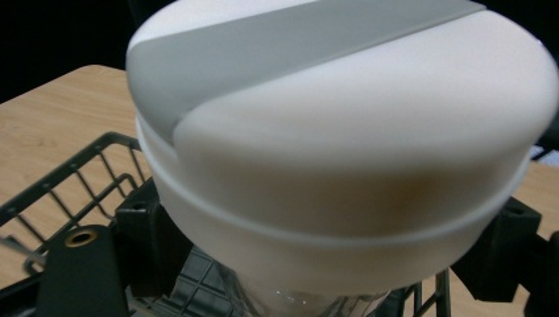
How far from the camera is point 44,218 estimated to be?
0.895 feet

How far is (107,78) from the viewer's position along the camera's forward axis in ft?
1.60

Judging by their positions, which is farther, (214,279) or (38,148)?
(38,148)

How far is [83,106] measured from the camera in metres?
0.42

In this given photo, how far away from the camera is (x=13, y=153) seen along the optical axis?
342mm

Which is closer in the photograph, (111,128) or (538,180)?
(538,180)

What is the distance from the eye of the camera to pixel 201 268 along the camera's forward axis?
0.704 ft

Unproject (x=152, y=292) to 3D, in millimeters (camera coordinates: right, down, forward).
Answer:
(-32, 34, 72)

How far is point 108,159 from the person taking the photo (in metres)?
0.34

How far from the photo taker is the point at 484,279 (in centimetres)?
7.0

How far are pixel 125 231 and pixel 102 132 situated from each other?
0.37 metres

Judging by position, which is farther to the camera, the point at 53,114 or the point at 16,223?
the point at 53,114

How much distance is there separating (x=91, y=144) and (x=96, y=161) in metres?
0.16

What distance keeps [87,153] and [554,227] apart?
0.41m

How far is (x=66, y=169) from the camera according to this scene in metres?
0.18

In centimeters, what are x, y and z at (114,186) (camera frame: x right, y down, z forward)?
(-13.1, 2.3, 22.6)

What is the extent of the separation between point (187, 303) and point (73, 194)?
19.1cm

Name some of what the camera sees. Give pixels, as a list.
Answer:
- container (343, 144)
